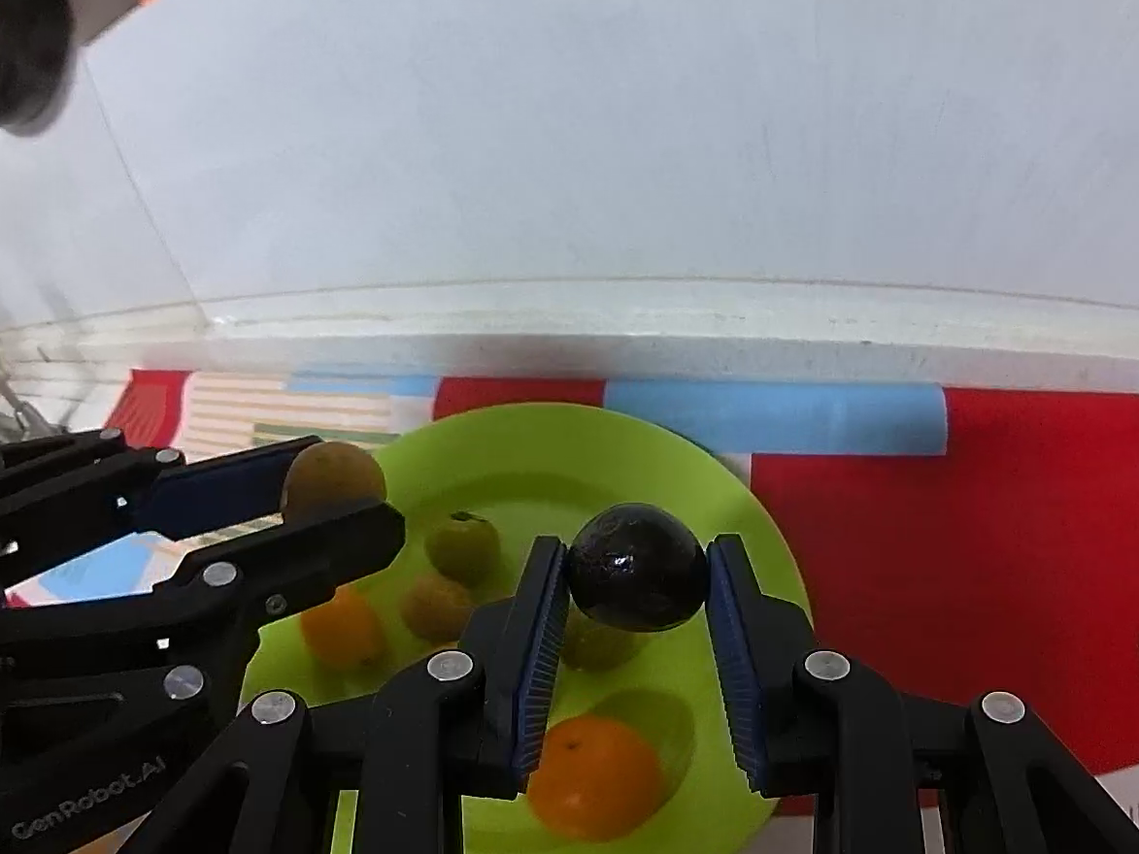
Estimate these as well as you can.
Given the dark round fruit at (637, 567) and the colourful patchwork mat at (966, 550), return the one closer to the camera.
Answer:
The dark round fruit is closest.
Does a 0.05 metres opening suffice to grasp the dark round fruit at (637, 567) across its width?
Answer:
yes
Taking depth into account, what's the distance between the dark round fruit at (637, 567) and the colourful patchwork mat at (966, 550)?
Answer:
It comes to 172 millimetres.
